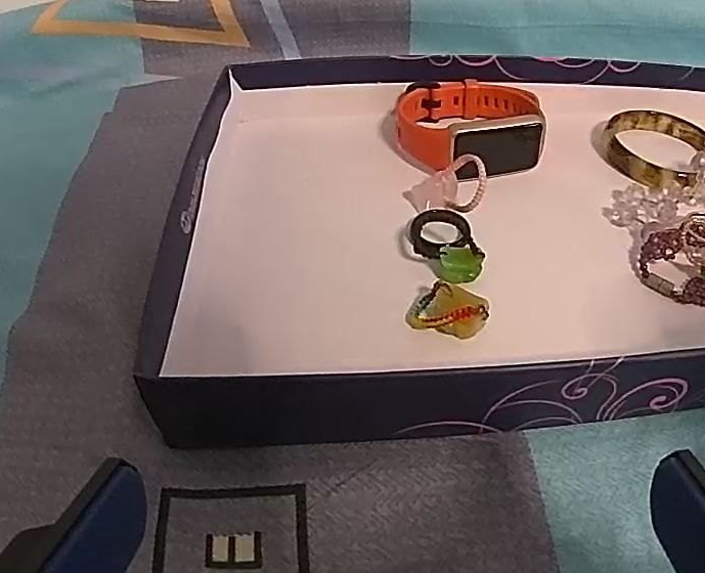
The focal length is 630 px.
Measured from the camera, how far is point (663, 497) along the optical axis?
9.7 cm

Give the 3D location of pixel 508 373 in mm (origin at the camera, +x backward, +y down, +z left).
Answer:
(-151, 22, -38)

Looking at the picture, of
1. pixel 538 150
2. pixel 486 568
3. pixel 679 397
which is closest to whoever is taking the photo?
pixel 486 568

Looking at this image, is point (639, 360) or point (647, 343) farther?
point (647, 343)

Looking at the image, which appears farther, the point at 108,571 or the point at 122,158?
the point at 122,158

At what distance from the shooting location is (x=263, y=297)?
21.0 cm

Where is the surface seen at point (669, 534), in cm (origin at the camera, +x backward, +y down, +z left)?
(-9.3, 4.3, -5.4)

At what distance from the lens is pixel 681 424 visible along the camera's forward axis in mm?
169

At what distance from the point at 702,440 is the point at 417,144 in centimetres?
15.9

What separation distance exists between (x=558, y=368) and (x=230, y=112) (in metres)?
0.197

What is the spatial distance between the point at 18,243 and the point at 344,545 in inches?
7.35

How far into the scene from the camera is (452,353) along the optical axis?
19.1 centimetres

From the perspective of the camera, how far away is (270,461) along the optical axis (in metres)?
0.168

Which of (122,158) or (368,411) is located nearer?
(368,411)

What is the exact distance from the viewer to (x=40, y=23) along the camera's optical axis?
34.5 cm

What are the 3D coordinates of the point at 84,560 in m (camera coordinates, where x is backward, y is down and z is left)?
(-0.082, 0.041, 0.041)

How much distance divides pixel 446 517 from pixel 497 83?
21.4 cm

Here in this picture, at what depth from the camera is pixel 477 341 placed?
0.195 m

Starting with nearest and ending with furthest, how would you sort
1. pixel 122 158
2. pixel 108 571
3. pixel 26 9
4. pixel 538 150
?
pixel 108 571 < pixel 538 150 < pixel 122 158 < pixel 26 9

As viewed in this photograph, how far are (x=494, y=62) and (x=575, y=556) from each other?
22.7 centimetres

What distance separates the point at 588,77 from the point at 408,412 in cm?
21.5

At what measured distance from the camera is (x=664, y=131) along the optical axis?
0.287 metres

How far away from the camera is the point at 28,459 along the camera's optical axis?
166 mm
